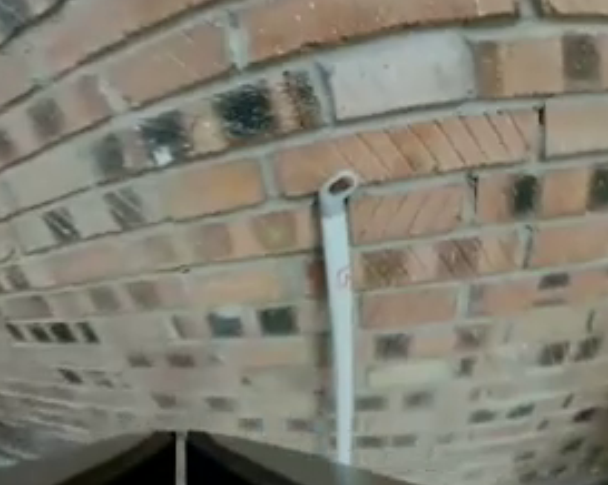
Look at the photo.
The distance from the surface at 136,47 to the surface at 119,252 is 22.7 cm.
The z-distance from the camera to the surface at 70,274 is 37.0 cm.
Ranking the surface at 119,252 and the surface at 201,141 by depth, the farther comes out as the surface at 119,252.
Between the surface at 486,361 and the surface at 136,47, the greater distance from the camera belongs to the surface at 486,361.
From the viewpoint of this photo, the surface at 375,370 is 44.3 cm away.
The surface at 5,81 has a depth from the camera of 24.1 cm.
